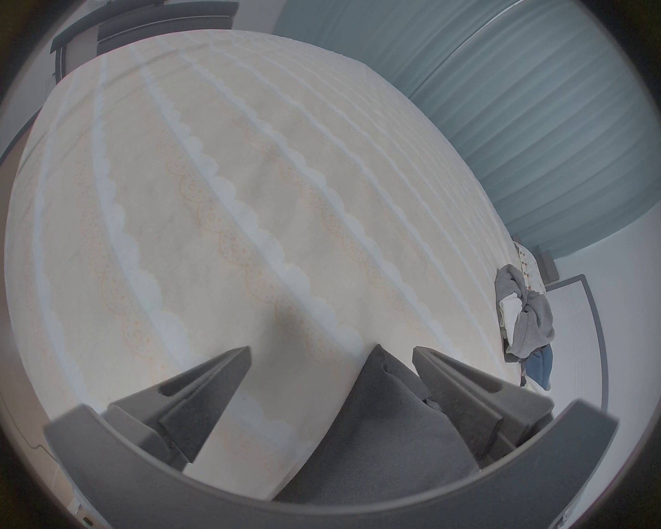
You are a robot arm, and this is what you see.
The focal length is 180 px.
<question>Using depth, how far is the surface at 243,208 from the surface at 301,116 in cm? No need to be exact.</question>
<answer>around 16 cm</answer>
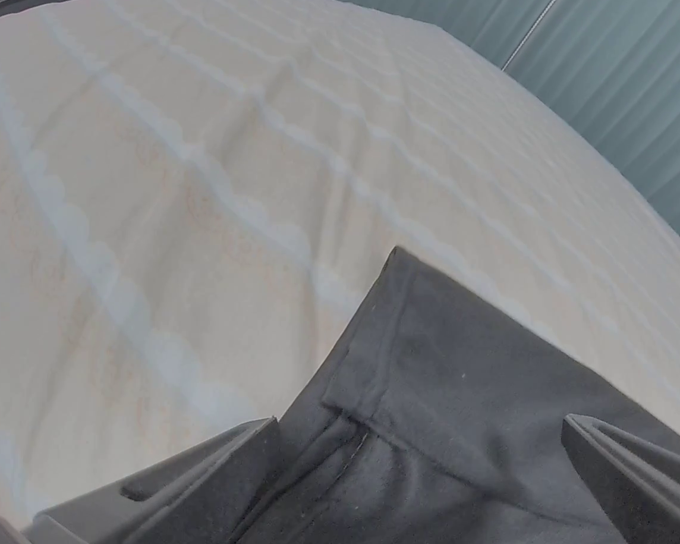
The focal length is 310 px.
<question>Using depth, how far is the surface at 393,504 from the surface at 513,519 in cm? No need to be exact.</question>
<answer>around 6 cm</answer>
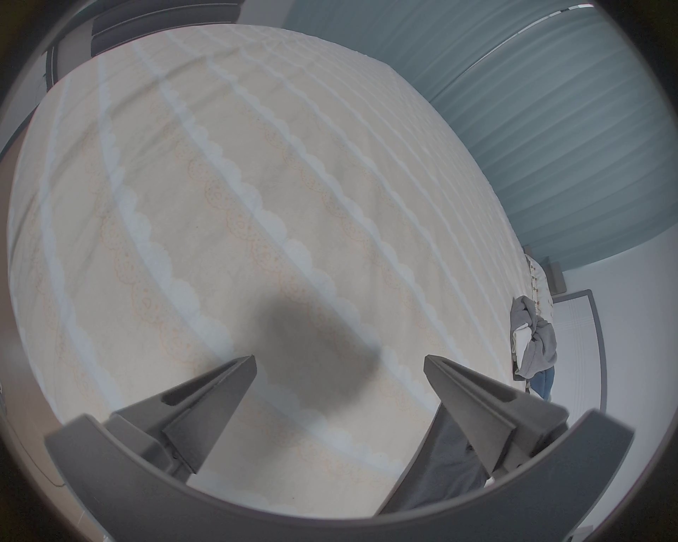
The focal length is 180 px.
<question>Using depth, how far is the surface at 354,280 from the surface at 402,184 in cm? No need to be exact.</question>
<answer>around 17 cm</answer>
